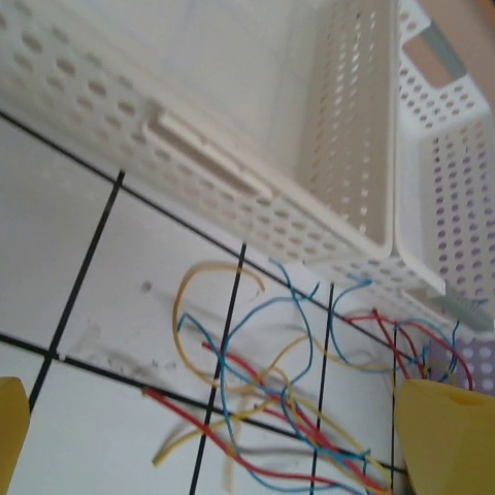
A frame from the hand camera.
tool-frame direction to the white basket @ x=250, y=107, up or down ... Up.
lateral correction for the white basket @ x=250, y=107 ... Right 3.2 cm.
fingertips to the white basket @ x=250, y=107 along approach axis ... 26.8 cm.
